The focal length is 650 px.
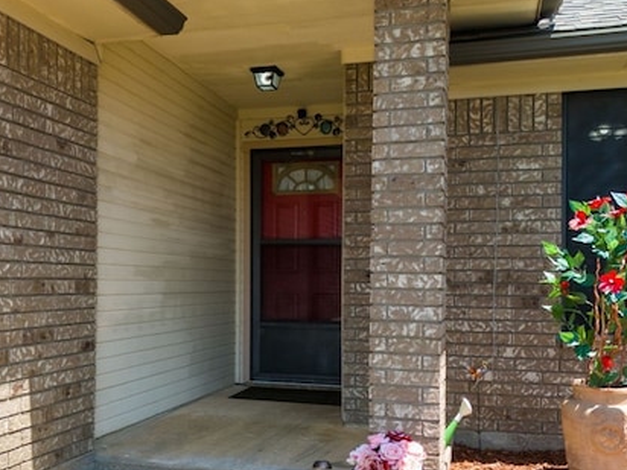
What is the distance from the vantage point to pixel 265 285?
263 inches

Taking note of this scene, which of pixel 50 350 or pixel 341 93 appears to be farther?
pixel 341 93

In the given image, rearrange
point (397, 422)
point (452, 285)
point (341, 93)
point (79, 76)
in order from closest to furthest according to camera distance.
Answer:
point (397, 422) → point (79, 76) → point (452, 285) → point (341, 93)

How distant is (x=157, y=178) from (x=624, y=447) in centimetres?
367

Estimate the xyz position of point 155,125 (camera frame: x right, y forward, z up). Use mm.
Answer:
(-1227, 5044, 848)

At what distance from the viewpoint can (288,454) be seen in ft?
13.0

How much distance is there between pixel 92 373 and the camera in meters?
4.04

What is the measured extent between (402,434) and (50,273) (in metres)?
2.15

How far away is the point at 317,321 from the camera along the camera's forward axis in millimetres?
6451

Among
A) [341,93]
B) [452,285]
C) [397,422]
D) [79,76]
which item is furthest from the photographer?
[341,93]

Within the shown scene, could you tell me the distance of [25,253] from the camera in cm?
341

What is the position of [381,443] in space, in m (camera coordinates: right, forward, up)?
(0.33, 3.11, -1.02)

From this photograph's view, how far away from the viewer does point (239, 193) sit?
6.64 metres

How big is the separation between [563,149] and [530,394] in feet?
5.64

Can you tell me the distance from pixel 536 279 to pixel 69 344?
10.3 ft

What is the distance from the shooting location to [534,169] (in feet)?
15.2

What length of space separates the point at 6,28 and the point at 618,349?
12.2 ft

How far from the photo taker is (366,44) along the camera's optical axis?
15.8 ft

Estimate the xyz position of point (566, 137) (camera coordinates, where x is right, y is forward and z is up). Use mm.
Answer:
(1751, 4664, 667)

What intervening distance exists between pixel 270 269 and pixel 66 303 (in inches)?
121

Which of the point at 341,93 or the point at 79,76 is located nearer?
the point at 79,76

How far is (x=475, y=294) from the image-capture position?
4.69 meters

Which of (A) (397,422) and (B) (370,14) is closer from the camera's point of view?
(A) (397,422)
